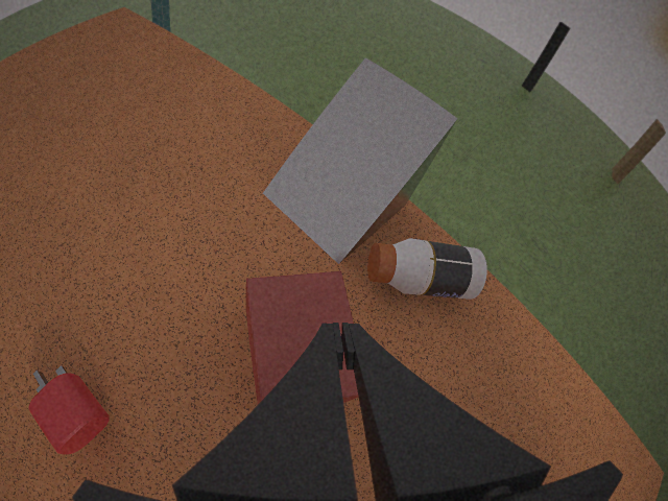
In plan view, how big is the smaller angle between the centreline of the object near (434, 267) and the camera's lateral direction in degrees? approx. 0°
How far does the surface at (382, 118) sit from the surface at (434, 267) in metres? approx. 0.125 m
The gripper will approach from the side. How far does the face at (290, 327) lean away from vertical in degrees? approx. 90°
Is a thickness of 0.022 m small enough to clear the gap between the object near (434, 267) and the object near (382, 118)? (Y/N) N
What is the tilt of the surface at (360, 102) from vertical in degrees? approx. 43°
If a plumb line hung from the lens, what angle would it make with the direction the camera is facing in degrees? approx. 34°
